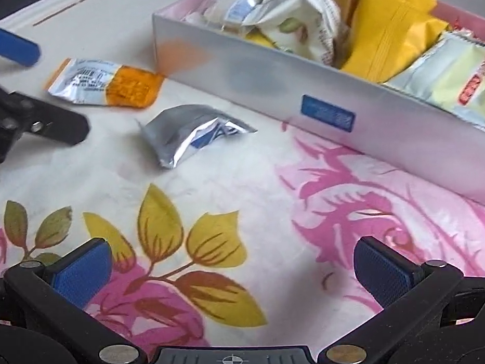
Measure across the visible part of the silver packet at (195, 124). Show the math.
Real span ≈ 2.5 cm
Edges: (187, 105), (205, 146)
Span in pixels = √((205 - 187)² + (146 - 105)²) = 45 px
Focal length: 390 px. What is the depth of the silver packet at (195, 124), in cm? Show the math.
Distance from the camera = focal length · real span / span in pixels = 390 · 2.5 / 45 = 21.7 cm
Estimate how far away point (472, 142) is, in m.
0.17
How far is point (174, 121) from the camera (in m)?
0.21
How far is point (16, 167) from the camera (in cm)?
19.9
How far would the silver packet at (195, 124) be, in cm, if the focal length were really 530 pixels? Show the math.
Distance from the camera = focal length · real span / span in pixels = 530 · 2.5 / 45 = 29.4 cm
